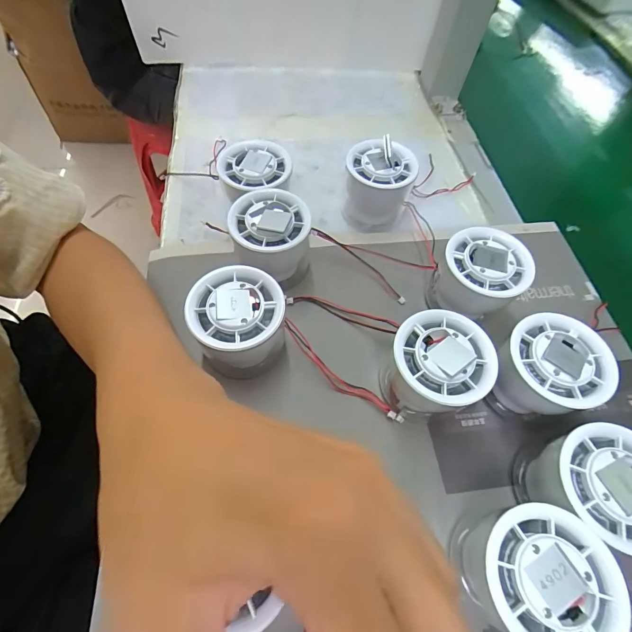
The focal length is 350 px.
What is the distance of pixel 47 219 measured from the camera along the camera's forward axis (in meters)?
0.232

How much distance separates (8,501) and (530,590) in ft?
1.119

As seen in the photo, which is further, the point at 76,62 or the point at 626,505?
the point at 76,62

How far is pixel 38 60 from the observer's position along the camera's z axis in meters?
1.223

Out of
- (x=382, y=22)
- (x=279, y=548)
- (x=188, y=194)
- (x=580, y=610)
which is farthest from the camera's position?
(x=382, y=22)

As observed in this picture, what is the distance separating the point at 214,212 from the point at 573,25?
687 millimetres

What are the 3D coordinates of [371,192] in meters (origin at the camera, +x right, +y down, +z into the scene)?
(0.044, -0.097, 0.275)

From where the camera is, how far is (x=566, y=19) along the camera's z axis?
0.567 metres

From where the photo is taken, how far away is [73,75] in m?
1.248

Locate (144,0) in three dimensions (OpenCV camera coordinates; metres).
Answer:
(-0.182, -0.333, 0.372)

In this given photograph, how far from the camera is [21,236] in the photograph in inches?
8.74

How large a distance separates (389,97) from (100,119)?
1.424 m

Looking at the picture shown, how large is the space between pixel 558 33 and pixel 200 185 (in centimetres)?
67.9

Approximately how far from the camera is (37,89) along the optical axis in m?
1.308

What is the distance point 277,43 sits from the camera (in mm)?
436

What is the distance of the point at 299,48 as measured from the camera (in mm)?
438

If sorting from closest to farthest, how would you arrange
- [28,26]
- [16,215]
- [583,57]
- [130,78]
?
[16,215] → [583,57] → [130,78] → [28,26]

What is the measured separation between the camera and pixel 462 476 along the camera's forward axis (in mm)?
218

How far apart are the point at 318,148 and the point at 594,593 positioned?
383mm

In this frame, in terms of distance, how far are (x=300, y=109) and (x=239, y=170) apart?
0.193 meters

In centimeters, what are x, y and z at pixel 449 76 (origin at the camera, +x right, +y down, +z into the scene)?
(16.8, -30.1, 44.3)

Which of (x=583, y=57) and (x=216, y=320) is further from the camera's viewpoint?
(x=583, y=57)

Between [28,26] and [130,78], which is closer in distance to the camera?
[130,78]
